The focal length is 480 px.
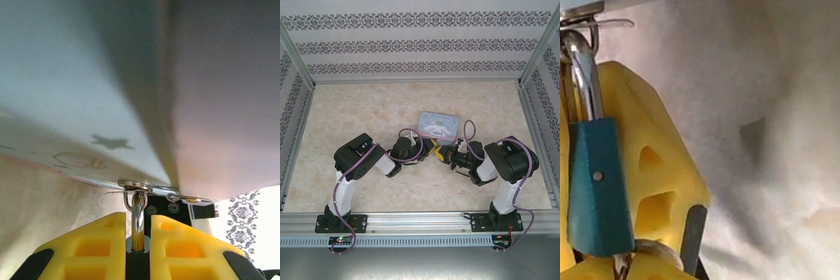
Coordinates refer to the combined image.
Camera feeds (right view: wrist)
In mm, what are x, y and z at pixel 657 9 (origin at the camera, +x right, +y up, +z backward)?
(-17, 52, -186)

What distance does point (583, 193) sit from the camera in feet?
0.269

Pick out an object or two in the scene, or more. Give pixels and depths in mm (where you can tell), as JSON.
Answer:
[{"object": "padlock", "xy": [597, 190], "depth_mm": 81}, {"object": "hasp", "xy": [575, 24]}]

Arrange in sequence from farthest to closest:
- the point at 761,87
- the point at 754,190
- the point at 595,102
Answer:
1. the point at 754,190
2. the point at 761,87
3. the point at 595,102

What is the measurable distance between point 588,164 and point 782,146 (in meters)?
0.060

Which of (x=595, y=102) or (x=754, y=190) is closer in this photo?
(x=595, y=102)

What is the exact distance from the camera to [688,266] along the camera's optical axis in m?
0.119

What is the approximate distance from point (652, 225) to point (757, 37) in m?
0.052

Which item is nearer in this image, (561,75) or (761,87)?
(561,75)

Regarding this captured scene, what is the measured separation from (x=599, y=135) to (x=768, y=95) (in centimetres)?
5.6

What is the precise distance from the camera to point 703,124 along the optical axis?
17.9cm

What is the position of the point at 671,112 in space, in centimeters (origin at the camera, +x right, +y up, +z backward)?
(-1.3, 1.2, -21.5)

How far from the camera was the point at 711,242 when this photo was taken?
22.3cm

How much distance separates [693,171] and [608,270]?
0.092 ft

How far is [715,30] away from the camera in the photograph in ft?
0.460

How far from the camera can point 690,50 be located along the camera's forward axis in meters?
0.164

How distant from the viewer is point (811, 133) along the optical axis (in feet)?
0.362

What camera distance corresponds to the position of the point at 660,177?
9.6cm
